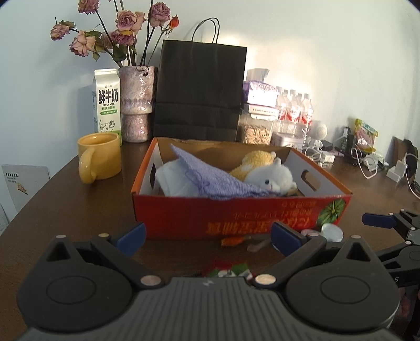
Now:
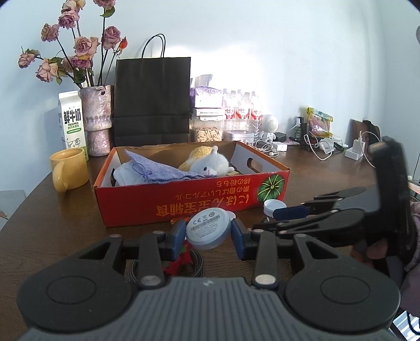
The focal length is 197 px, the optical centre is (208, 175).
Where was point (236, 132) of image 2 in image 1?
[285, 135]
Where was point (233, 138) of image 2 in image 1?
[282, 142]
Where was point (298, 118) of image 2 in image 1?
[346, 128]
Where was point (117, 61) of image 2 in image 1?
[164, 41]
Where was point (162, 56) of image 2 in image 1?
[214, 41]
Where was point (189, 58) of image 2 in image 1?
[245, 48]
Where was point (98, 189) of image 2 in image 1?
[137, 196]
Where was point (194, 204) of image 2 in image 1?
[251, 224]
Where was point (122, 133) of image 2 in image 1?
[163, 120]
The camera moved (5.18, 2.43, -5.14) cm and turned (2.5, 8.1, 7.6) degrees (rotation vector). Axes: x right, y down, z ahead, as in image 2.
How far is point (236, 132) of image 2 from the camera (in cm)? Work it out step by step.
In image 1: (285, 135)
Lens distortion: too large to triangulate
Depth ≈ 70.7 cm
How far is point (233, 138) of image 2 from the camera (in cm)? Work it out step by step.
In image 1: (282, 142)
Lens distortion: too large to triangulate
Depth ≈ 68.3 cm
